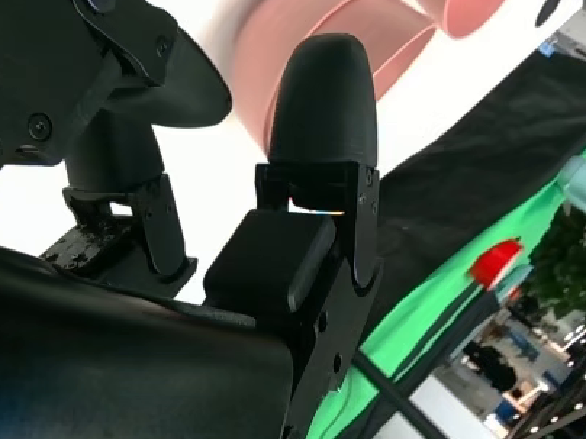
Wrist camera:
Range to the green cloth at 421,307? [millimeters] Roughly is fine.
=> 921
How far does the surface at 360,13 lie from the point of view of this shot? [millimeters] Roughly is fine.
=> 290
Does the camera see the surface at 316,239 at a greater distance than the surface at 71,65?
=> yes
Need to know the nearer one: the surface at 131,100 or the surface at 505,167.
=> surface at 131,100
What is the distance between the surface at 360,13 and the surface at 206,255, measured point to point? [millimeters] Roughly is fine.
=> 253
